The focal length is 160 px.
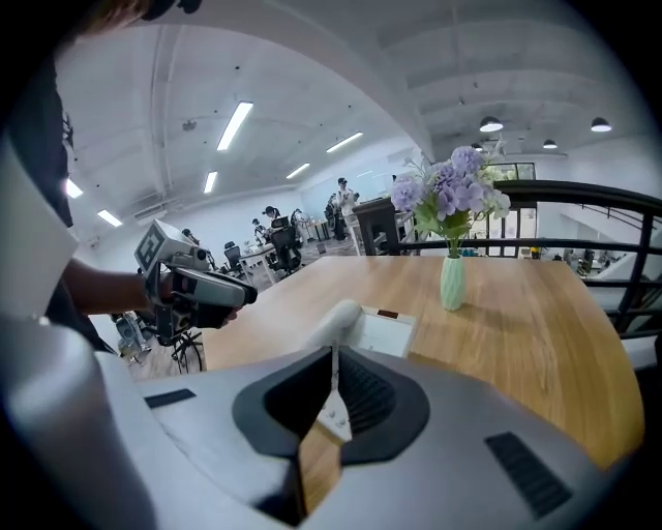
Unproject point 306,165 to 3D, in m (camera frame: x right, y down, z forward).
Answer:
(-0.997, -3.706, 4.909)

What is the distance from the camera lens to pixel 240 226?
182.93 inches

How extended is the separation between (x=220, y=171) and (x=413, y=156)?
19.214ft

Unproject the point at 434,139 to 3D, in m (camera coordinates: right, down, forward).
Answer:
(3.392, -4.411, 3.833)

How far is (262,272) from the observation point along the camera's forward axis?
4323 mm

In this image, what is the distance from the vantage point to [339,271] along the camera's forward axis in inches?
28.22

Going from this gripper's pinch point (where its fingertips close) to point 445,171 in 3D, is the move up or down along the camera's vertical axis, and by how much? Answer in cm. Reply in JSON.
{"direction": "up", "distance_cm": 19.6}

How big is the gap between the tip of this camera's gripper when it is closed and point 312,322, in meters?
0.337

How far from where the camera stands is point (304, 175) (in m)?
5.359

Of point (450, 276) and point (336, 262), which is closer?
point (450, 276)

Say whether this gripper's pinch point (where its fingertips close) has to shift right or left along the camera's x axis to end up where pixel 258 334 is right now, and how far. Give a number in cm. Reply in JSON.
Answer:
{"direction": "left", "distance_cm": 22.7}

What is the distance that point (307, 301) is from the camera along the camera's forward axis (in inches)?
21.34

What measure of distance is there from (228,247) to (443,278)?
17.975 ft

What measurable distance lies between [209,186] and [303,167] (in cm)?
318.1

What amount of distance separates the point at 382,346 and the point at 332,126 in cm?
533.8

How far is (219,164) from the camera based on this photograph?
3.370 metres

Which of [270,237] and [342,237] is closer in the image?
[270,237]

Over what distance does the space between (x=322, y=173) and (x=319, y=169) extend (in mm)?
207

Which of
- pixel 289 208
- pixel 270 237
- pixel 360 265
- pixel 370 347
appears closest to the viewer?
pixel 370 347

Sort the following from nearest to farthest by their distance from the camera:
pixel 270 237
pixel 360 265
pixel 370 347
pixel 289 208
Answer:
pixel 370 347 → pixel 360 265 → pixel 270 237 → pixel 289 208

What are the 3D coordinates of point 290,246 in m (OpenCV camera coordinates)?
(-0.766, -0.385, 2.609)

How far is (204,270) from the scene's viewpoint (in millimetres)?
208

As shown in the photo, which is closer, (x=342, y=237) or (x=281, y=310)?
(x=281, y=310)

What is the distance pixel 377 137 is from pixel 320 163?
6.949ft

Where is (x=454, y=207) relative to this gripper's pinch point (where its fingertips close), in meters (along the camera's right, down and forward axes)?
(0.169, -0.137, 0.066)

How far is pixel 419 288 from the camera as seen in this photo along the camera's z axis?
423 millimetres

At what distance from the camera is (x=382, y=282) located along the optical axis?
1.709 ft
